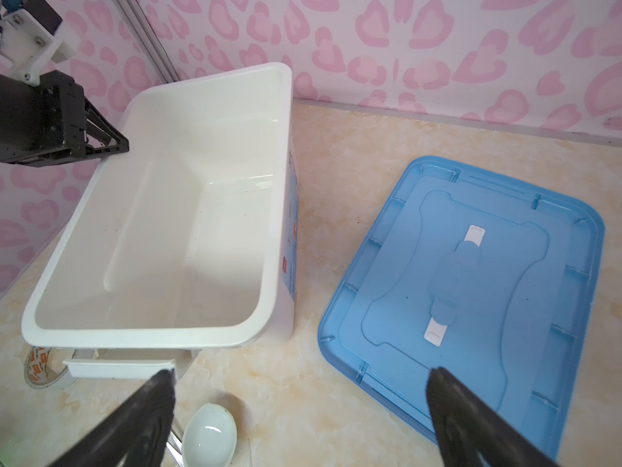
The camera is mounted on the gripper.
nearer the camera? the spot at (x=32, y=202) or the blue lid at (x=393, y=283)
The blue lid at (x=393, y=283)

Which one's nearer, the spot at (x=345, y=297) or the spot at (x=126, y=416)?
The spot at (x=126, y=416)

What is the Euclidean distance between the blue lid at (x=393, y=283) and the spot at (x=460, y=26)?
36.5 centimetres

Which of these two is further from the camera: the spot at (x=460, y=26), the spot at (x=470, y=110)?
The spot at (x=470, y=110)

